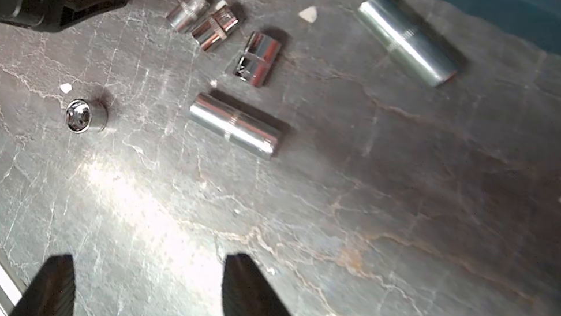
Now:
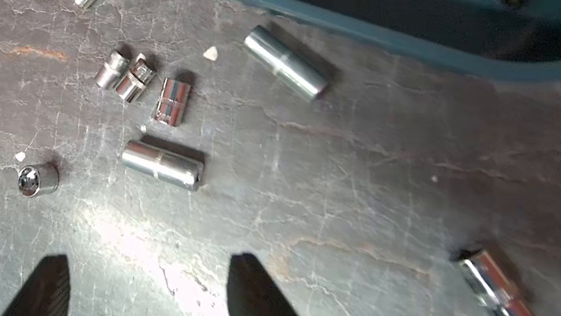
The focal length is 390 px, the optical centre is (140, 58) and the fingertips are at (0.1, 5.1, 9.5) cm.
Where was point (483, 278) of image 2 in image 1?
out of view
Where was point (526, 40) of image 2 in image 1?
out of view
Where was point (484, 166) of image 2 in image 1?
out of view
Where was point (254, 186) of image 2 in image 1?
[338, 168]
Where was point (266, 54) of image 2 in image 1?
[386, 26]
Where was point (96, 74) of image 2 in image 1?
[167, 13]
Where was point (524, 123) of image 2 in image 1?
out of view
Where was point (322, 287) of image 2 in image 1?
[399, 290]
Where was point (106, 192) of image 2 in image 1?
[160, 143]
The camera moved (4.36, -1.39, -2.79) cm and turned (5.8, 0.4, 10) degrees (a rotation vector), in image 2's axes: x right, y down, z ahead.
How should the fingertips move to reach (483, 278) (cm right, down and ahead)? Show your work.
In image 1: out of view, so can't triangulate
Depth by eye ≈ 16.5 cm
Right of the camera ≈ 14.6 cm
Down from the camera ≈ 8.7 cm
From the fingertips = (right, down, depth) − fingertips = (14.6, 8.7, 16.5) − (0.1, 5.1, 9.5) = (14.5, 3.6, 7.0) cm
Is that point where the fingertips would close? no
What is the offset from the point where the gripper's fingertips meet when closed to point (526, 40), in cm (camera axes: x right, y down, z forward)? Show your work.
In image 1: out of view, so can't triangulate
Depth by eye ≈ 17.7 cm
Right of the camera = (x − centre x) × depth / focal length = (526 − 140) × 17.7 / 390 = 17.5 cm
Down from the camera = (y − centre y) × depth / focal length = (40 − 58) × 17.7 / 390 = -0.8 cm
From the fingertips = (right, down, depth) − fingertips = (17.5, -0.8, 17.7) − (0.1, 5.1, 9.5) = (17.4, -5.9, 8.2) cm
Is that point where the fingertips would close? no
